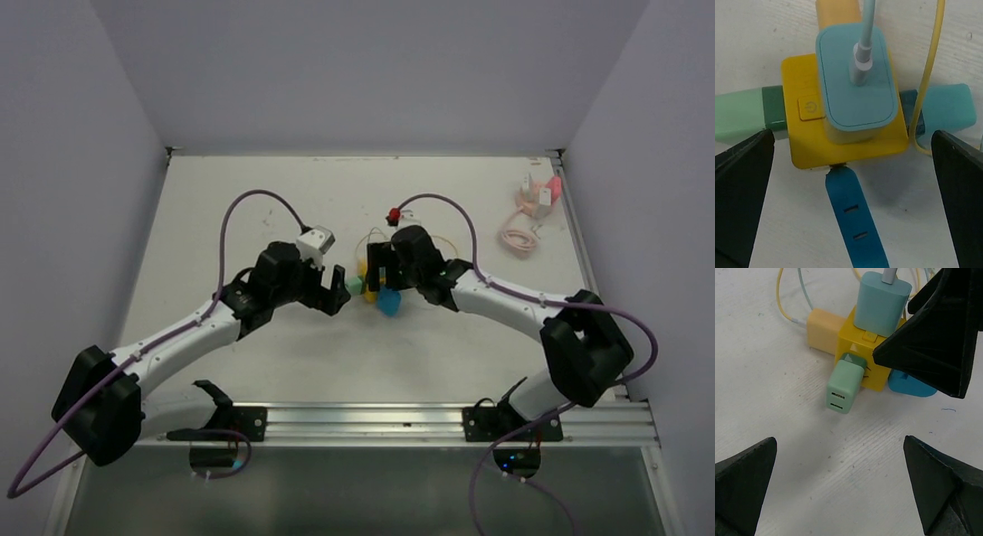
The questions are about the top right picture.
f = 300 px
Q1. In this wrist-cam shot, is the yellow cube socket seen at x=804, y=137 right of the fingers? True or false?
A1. false

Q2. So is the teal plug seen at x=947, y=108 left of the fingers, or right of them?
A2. right

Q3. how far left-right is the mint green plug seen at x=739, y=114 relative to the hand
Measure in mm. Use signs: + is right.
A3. -61

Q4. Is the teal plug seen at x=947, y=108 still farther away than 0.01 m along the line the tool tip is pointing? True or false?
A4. true

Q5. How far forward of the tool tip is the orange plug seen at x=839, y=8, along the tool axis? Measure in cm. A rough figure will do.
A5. 8

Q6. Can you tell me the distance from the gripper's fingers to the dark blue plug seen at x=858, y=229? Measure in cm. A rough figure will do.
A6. 4

